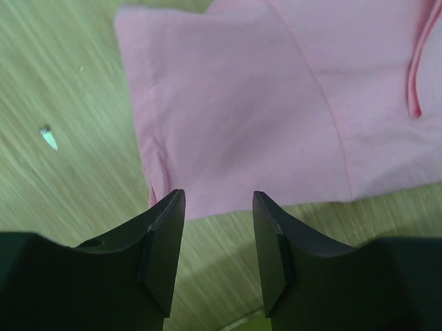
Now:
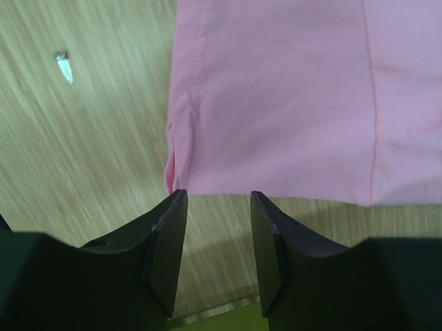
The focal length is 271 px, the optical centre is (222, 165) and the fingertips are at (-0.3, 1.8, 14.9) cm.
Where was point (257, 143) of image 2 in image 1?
[226, 164]
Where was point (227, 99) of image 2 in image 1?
[188, 133]
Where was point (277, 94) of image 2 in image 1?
[233, 117]
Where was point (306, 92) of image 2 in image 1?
[260, 109]
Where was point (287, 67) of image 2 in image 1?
[235, 92]
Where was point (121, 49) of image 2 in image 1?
[89, 113]
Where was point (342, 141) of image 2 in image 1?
[307, 144]
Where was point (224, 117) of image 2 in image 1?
[189, 149]
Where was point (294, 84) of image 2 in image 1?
[246, 104]
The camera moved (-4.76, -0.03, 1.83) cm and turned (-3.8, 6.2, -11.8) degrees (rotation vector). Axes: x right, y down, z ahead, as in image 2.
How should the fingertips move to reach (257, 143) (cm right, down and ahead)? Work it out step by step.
Match in image 1: (226, 164)
Lens distortion: small
Corrected for the turn = (226, 164) rotated by (3.8, -6.2, 11.8) degrees = (199, 144)
Disparity in x = 199 - 257 = -58 px
Pixels from centre = 199 - 222 = -23 px
Depth = (focal length * move right - pixels from centre * move ahead) / disparity = (271 * (-4.76) - (-23) * 1.83) / (-58) = (-1289.96 - (-42.09)) / (-58) = -1247.87 / (-58) = 21.5 cm
Right of the camera = (x - centre x) * depth / focal length = (257 - 222) * 21.5 / 271 = 2.8 cm
Down from the camera = (y - centre y) * depth / focal length = (143 - 165) * 21.5 / 271 = -1.7 cm
Offset = (right, down, depth) - fingertips = (2.8, -1.7, 21.5) - (-0.3, 1.8, 14.9) = (3.1, -3.5, 6.6) cm
Would the fingertips close on that exact spot? no
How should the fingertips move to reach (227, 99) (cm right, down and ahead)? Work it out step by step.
Match in image 1: (188, 133)
Lens distortion: small
Corrected for the turn = (188, 133) rotated by (3.8, -6.2, 11.8) degrees = (167, 104)
Disparity in x = 167 - 227 = -60 px
Pixels from centre = 167 - 222 = -55 px
Depth = (focal length * move right - pixels from centre * move ahead) / disparity = (271 * (-4.76) - (-55) * 1.83) / (-60) = (-1289.96 - (-100.65)) / (-60) = -1189.31 / (-60) = 19.8 cm
Right of the camera = (x - centre x) * depth / focal length = (227 - 222) * 19.8 / 271 = 0.4 cm
Down from the camera = (y - centre y) * depth / focal length = (99 - 165) * 19.8 / 271 = -4.8 cm
Offset = (right, down, depth) - fingertips = (0.4, -4.8, 19.8) - (-0.3, 1.8, 14.9) = (0.7, -6.6, 4.9) cm
Would the fingertips close on that exact spot? no
